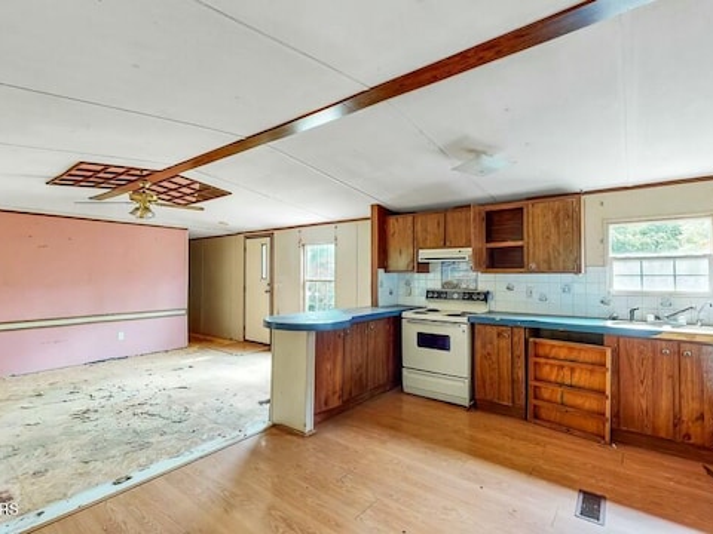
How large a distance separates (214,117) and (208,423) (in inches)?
103

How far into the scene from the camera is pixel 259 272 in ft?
23.4

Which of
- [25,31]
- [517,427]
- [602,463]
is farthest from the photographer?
[517,427]

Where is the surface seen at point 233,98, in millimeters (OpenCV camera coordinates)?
(-771, -1073, 2442)

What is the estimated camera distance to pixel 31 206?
5327mm

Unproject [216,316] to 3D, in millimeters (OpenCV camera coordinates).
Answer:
(-2945, 1057, 8155)

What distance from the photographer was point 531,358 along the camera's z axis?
10.9 ft

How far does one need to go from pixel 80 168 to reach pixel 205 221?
2800mm

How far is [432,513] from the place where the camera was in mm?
2143

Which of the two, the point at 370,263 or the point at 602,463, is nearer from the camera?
the point at 602,463

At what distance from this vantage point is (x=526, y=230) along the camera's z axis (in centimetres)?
369

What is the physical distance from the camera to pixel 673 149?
2.59 m

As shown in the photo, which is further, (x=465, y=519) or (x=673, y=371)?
(x=673, y=371)

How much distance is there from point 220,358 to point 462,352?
410cm

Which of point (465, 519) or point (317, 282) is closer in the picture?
point (465, 519)

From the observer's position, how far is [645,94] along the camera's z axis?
6.71ft

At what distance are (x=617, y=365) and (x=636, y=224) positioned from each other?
1.40 metres

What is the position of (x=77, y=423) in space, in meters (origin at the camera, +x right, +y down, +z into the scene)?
(-2.53, 1.43, 3.59)

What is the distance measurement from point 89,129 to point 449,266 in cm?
364

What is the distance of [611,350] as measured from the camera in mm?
2904

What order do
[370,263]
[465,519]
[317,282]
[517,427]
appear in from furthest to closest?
[317,282], [370,263], [517,427], [465,519]

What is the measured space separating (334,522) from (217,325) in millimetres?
6640

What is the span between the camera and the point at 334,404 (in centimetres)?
357
